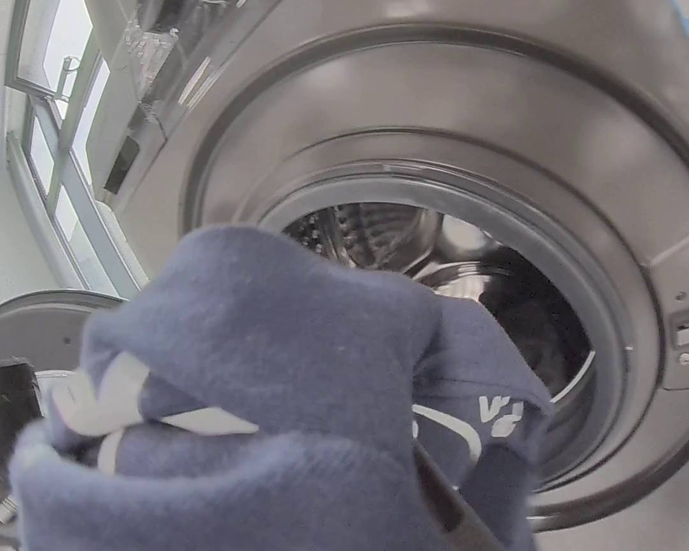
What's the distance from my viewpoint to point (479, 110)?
Approximately 131 millimetres

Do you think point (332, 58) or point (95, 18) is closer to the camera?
Point (332, 58)

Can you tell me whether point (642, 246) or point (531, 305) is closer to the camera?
Point (642, 246)

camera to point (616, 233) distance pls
Approximately 127 millimetres

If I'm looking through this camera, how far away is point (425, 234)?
Approximately 485 millimetres

